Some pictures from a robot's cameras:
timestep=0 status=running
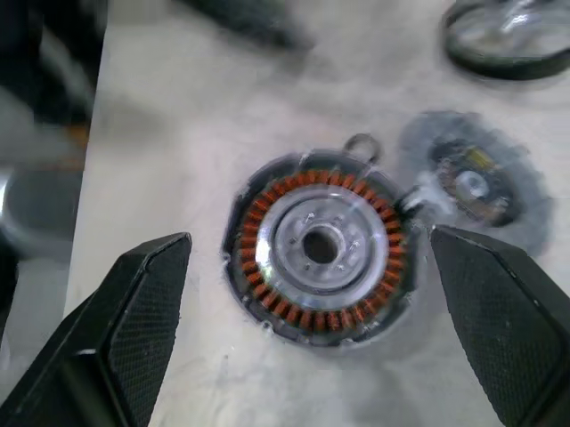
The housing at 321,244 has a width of 9.2 cm.
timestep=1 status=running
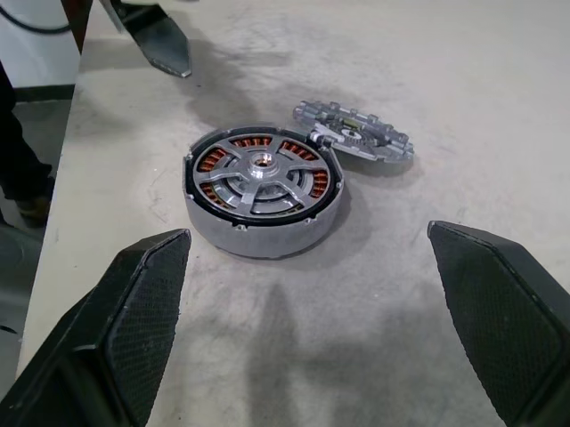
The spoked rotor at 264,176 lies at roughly 20.7 cm from the camera.
